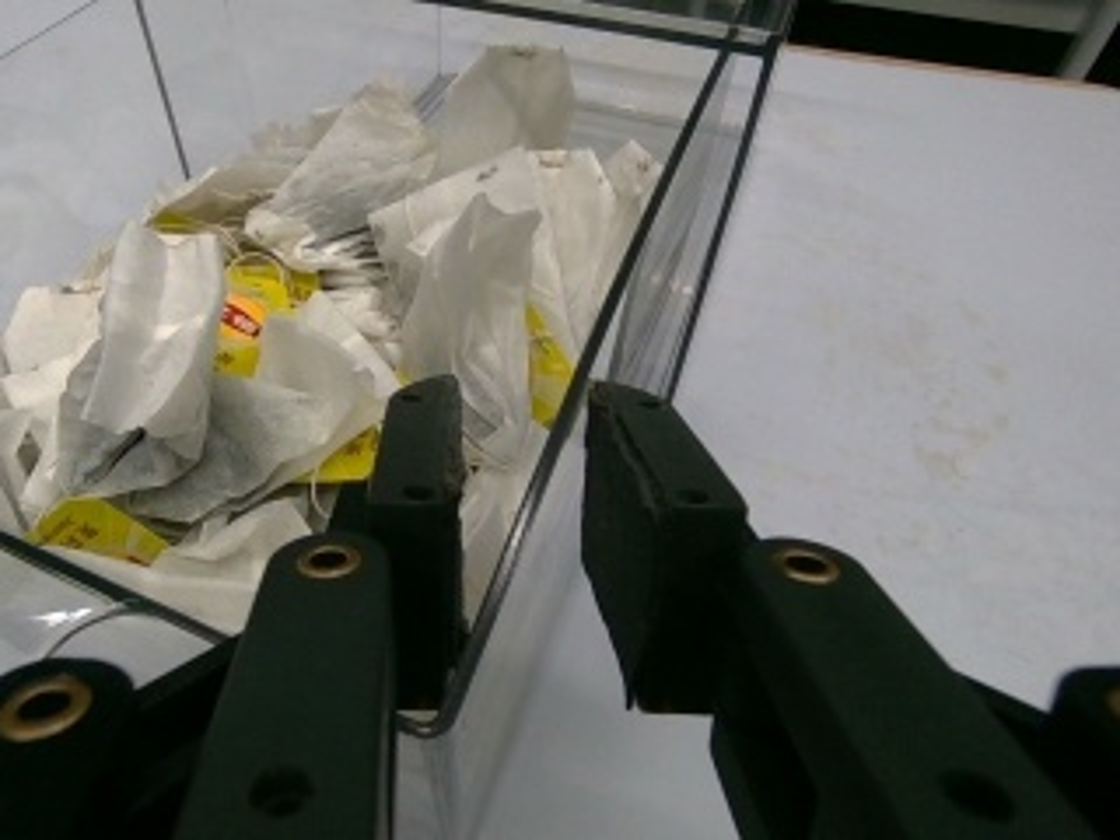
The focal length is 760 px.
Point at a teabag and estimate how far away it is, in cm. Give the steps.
Pixel: (463, 337)
Endpoints: (403, 327), (522, 331)
Size in pixels = sqrt((522 - 403)^2 + (331 - 327)^2) = 119 px
Actual size: about 2.3 cm
Distance = focal length * actual size / size in pixels = 760 * 2.3 / 119 = 14.7 cm
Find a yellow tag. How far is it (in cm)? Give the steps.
Pixel: (82, 523)
Endpoints: (43, 517), (163, 540)
Size in pixels = sqrt((163 - 43)^2 + (540 - 517)^2) = 122 px
Actual size: about 1.9 cm
Distance = focal length * actual size / size in pixels = 760 * 1.9 / 122 = 11.8 cm
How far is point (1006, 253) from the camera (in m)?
0.28
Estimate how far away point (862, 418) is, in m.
0.23
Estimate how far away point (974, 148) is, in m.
0.34
